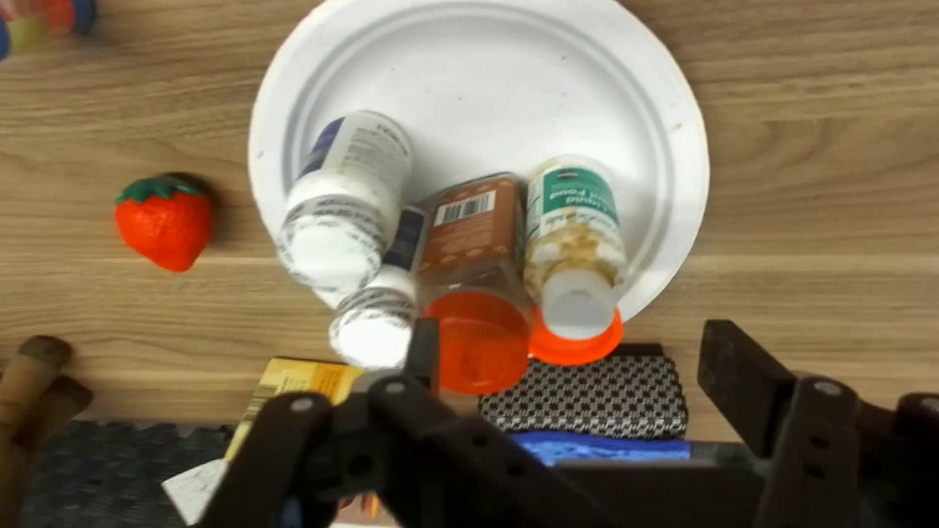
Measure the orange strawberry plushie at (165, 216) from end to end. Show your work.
Actual size ≈ 4.4 cm
Endpoints: (141, 254), (187, 182)
Size in pixels = √((187 - 141)² + (254 - 182)²) = 85 px
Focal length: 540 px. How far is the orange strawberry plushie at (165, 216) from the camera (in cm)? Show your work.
Depth = focal length × actual size / size in pixels = 540 × 4.4 / 85 = 28.0 cm
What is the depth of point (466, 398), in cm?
38.9
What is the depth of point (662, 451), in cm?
29.1
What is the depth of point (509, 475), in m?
0.085
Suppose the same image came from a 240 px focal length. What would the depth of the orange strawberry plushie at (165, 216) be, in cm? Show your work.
Depth = focal length × actual size / size in pixels = 240 × 4.4 / 85 = 12.4 cm
